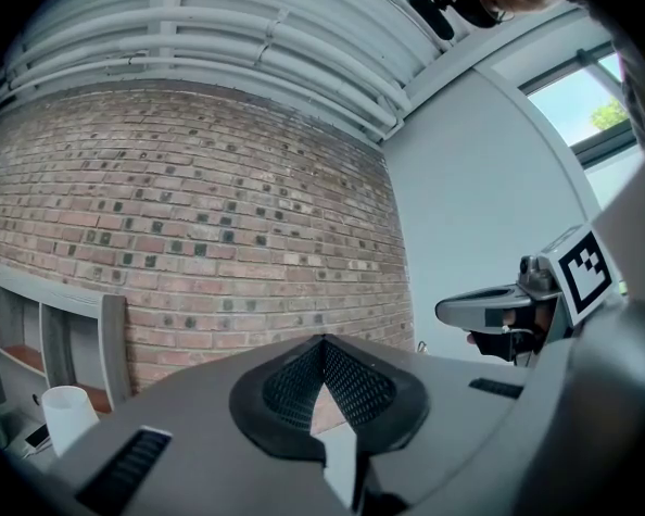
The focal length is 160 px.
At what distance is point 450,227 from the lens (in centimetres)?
81.0

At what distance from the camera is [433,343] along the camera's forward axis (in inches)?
31.35

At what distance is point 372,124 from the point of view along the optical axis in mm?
1001

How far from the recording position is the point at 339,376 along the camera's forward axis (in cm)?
8.3

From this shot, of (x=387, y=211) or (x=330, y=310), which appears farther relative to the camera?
(x=387, y=211)

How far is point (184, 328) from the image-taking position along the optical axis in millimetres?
384

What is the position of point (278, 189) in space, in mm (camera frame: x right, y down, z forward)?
(-189, -295, 661)

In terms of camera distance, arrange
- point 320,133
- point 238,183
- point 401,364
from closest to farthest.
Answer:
1. point 401,364
2. point 238,183
3. point 320,133

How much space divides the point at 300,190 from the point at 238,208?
11.59 inches

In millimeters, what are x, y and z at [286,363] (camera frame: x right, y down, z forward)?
(-17, 50, 68)

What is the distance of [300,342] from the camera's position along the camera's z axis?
0.094 m

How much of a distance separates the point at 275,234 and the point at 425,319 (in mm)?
977

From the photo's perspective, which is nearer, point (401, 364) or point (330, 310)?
point (401, 364)

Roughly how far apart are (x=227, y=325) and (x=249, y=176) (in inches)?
22.52

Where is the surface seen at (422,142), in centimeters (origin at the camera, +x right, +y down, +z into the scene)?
(75.2, -86.5, 96.2)

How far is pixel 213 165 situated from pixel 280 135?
41.5 cm

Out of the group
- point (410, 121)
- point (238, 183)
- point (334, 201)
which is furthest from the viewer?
point (410, 121)

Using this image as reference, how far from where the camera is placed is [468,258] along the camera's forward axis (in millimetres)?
707

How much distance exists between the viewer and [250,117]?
667 mm

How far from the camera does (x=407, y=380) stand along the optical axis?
0.167 feet

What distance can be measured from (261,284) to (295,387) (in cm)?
51.3

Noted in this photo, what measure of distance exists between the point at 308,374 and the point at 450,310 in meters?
0.139

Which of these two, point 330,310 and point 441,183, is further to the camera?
point 441,183
